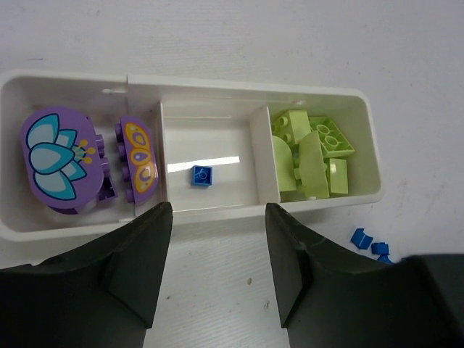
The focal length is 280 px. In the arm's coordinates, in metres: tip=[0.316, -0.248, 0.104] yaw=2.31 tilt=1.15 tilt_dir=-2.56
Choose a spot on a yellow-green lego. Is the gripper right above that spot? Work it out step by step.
Yellow-green lego: pixel (336, 145)
Where the gripper would land: (207, 215)
Gap right in the image: about 0.121 m
Gap up in the image: about 0.068 m
Image right, in the arm's axes = (cos(yaw), sin(yaw)) = (cos(2.31), sin(2.31)) = (-0.674, 0.739)
Image up, in the arm's axes = (-sin(yaw), cos(yaw)) = (-0.739, -0.674)
Move = gap right * image right + gap up * image up = 0.121 * (-0.674, 0.739) + 0.068 * (-0.739, -0.674) = (-0.132, 0.044) m
Goal = tip + move = (0.316, -0.248) + (-0.132, 0.044) = (0.184, -0.204) m
Length of the move = sqrt((-0.132)^2 + 0.044^2) = 0.139 m
Lined up (within 0.02 m)? 0.139 >= 0.02, so no
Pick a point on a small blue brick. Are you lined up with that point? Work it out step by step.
Small blue brick: pixel (201, 174)
Where the gripper would land: (207, 215)
Gap right in the image: about 0.007 m (measured in the arm's xy plane; from this camera angle, the point appears left of the landing spot)
Gap up in the image: about 0.040 m
Image right, in the arm's axes = (cos(yaw), sin(yaw)) = (cos(2.31), sin(2.31)) = (-0.674, 0.739)
Image up, in the arm's axes = (-sin(yaw), cos(yaw)) = (-0.739, -0.674)
Move = gap right * image right + gap up * image up = 0.007 * (-0.674, 0.739) + 0.040 * (-0.739, -0.674) = (-0.034, -0.022) m
Goal = tip + move = (0.316, -0.248) + (-0.034, -0.022) = (0.282, -0.270) m
Length of the move = sqrt((-0.034)^2 + (-0.022)^2) = 0.040 m
Lined up (within 0.02 m)? 0.040 >= 0.02, so no
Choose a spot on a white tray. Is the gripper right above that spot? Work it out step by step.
White tray: pixel (205, 122)
Where the gripper would land: (207, 215)
Gap right in the image: about 0.009 m
Gap up in the image: about 0.087 m
Image right, in the arm's axes = (cos(yaw), sin(yaw)) = (cos(2.31), sin(2.31)) = (-0.674, 0.739)
Image up, in the arm's axes = (-sin(yaw), cos(yaw)) = (-0.739, -0.674)
Move = gap right * image right + gap up * image up = 0.009 * (-0.674, 0.739) + 0.087 * (-0.739, -0.674) = (-0.070, -0.052) m
Goal = tip + move = (0.316, -0.248) + (-0.070, -0.052) = (0.246, -0.300) m
Length of the move = sqrt((-0.070)^2 + (-0.052)^2) = 0.087 m
Lined up (within 0.02 m)? 0.087 >= 0.02, so no
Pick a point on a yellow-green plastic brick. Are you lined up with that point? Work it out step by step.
Yellow-green plastic brick: pixel (291, 127)
Where the gripper would land: (207, 215)
Gap right in the image: about 0.078 m
Gap up in the image: about 0.080 m
Image right, in the arm's axes = (cos(yaw), sin(yaw)) = (cos(2.31), sin(2.31)) = (-0.674, 0.739)
Image up, in the arm's axes = (-sin(yaw), cos(yaw)) = (-0.739, -0.674)
Move = gap right * image right + gap up * image up = 0.078 * (-0.674, 0.739) + 0.080 * (-0.739, -0.674) = (-0.112, 0.004) m
Goal = tip + move = (0.316, -0.248) + (-0.112, 0.004) = (0.204, -0.244) m
Length of the move = sqrt((-0.112)^2 + 0.004^2) = 0.112 m
Lined up (within 0.02 m)? 0.112 >= 0.02, so no
